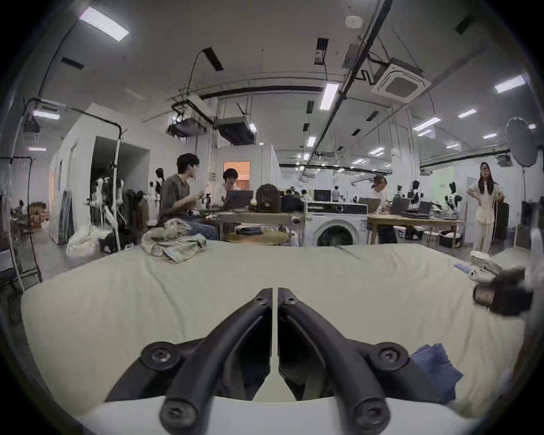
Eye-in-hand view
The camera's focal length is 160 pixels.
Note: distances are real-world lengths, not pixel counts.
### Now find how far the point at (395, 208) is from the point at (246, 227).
Around 1.91m.

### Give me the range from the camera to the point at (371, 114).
Roughly 5.32m from the viewpoint.

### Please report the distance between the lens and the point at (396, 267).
0.56m from the camera.

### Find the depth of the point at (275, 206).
It's about 1.43m away.

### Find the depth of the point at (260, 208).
1.42m or so.

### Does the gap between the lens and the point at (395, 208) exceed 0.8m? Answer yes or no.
yes

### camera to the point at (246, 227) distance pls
About 2.11m.

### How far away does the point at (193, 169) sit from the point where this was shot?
Roughly 1.51m.

